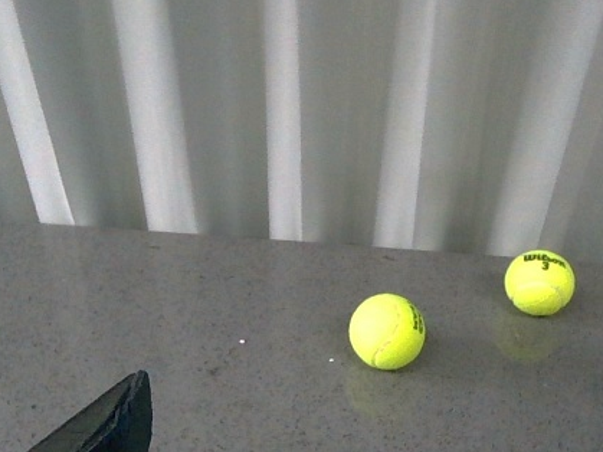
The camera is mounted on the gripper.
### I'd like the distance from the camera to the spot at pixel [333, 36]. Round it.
about 61 cm

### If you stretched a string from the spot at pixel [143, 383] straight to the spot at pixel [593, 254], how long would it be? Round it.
about 73 cm

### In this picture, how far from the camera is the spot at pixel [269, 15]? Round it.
about 60 cm

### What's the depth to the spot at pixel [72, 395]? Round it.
about 47 cm

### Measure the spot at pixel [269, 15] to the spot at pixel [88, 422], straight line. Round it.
about 57 cm

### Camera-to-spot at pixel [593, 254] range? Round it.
about 71 cm

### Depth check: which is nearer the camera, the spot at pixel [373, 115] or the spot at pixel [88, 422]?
the spot at pixel [88, 422]

